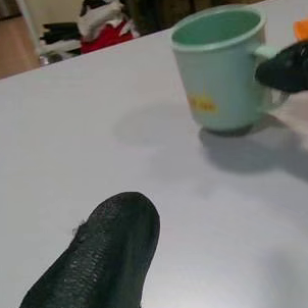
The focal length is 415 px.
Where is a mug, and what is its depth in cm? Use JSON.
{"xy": [223, 67], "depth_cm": 33.2}
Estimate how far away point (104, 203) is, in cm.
8.9
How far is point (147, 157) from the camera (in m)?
0.376
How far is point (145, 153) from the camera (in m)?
0.383
